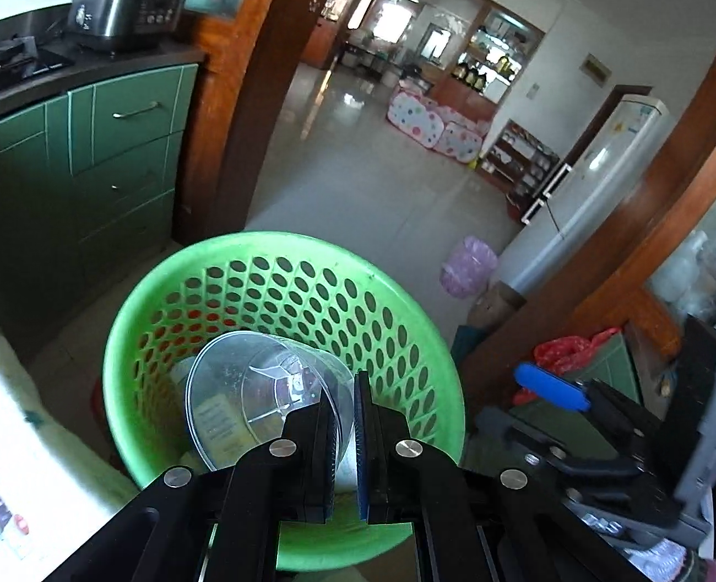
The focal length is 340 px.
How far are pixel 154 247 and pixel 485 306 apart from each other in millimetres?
1437

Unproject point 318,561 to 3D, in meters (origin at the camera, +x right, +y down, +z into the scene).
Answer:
(-0.020, 0.148, 0.141)

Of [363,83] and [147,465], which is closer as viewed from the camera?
[147,465]

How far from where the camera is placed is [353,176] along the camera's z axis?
218.9 cm

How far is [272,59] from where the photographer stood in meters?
0.78

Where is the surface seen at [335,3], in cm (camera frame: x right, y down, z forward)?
(-28.0, -424.5, 365.8)

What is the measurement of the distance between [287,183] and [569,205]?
149.3cm

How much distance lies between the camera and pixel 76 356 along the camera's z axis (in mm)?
711

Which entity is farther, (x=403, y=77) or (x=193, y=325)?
(x=403, y=77)

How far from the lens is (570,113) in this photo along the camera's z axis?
297.7 cm

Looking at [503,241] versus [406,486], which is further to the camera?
[503,241]

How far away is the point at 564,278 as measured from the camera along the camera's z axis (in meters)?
0.94

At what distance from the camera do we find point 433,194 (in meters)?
2.58

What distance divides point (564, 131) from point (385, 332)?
13.573 ft

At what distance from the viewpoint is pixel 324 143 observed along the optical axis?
2.40 metres

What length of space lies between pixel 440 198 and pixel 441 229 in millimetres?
501

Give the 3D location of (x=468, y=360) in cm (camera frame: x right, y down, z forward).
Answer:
(44.2, 27.2, 128.1)

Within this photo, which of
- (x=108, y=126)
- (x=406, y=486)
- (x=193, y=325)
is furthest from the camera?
(x=108, y=126)

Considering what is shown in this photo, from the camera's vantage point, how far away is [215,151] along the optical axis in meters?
0.90

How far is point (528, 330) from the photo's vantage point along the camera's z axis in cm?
98.6

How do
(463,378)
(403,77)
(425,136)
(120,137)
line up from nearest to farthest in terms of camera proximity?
(120,137), (463,378), (425,136), (403,77)

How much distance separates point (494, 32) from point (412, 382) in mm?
4928

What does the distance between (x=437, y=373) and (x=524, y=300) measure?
1.41 m
